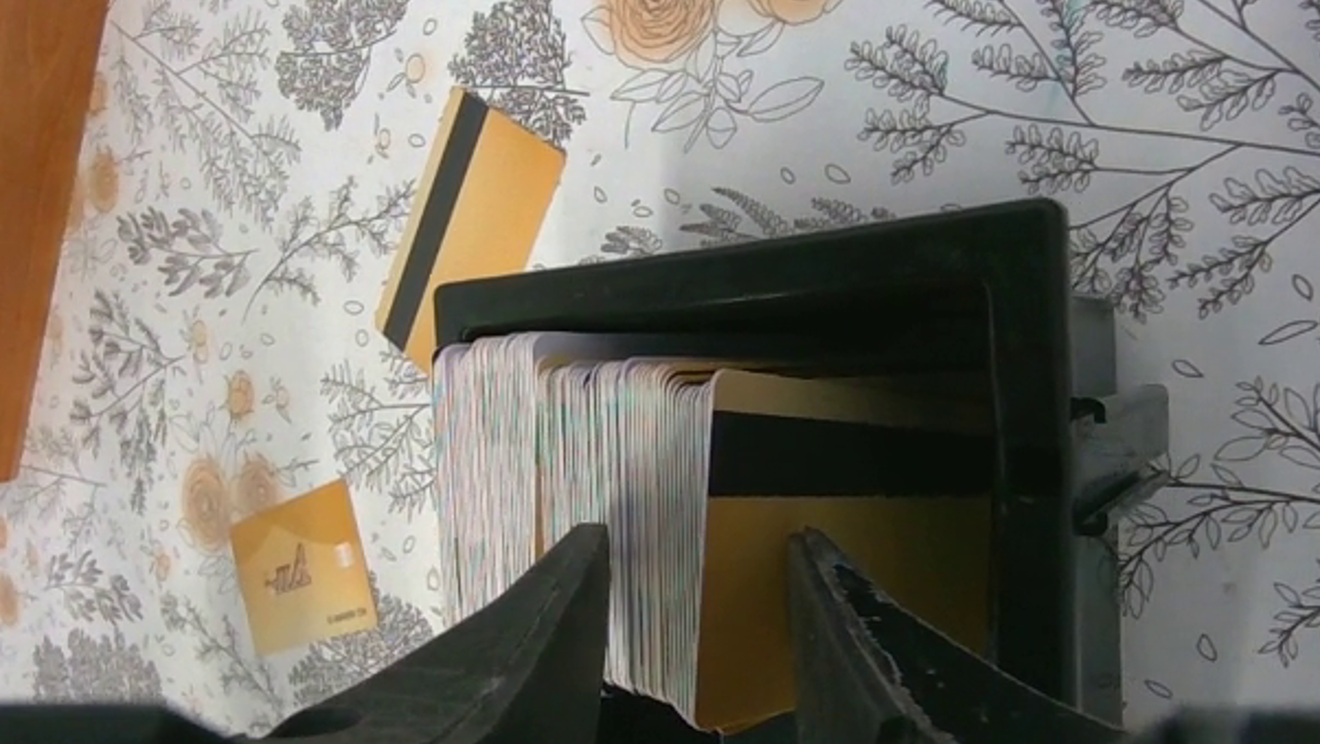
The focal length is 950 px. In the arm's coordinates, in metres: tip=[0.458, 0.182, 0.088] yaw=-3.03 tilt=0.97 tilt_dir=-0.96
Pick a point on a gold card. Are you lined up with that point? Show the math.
Gold card: at (301, 569)
Going straight down, the gripper lands at: (696, 542)
Error right in the picture ≈ -0.243 m
Error up in the picture ≈ -0.048 m
Picture right, in the arm's axes = (cos(yaw), sin(yaw)) = (cos(-3.03), sin(-3.03)) = (-0.994, -0.111)
Picture up, in the arm's axes = (-sin(yaw), cos(yaw)) = (0.111, -0.994)
Move = error right × picture right + error up × picture up = -0.243 × (-0.994, -0.111) + (-0.048) × (0.111, -0.994) = (0.236, 0.075) m
New position = tip + move = (0.458, 0.182) + (0.236, 0.075) = (0.694, 0.257) m
Length of the move = √(0.236² + 0.075²) = 0.248 m
Lined up (within 0.02 m)? 0.248 ≥ 0.02, so no
